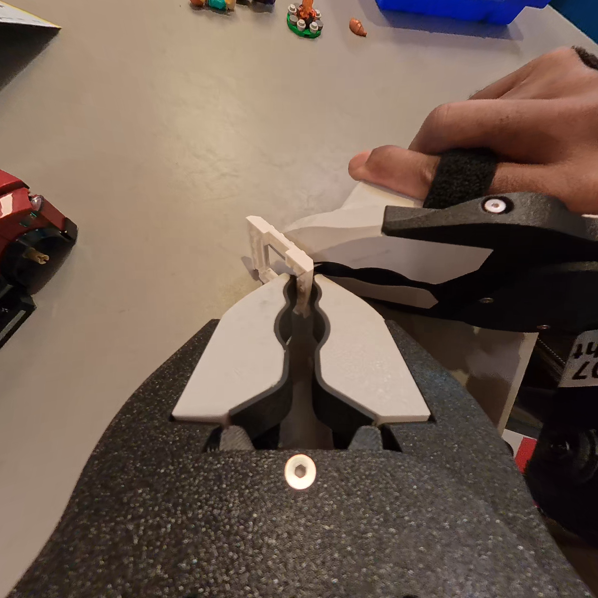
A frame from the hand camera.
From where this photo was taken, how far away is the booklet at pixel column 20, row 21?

0.153 metres

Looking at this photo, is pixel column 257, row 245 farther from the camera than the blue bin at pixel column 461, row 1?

no

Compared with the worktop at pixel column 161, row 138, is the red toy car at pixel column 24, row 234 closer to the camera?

yes

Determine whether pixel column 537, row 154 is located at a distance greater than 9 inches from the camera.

no

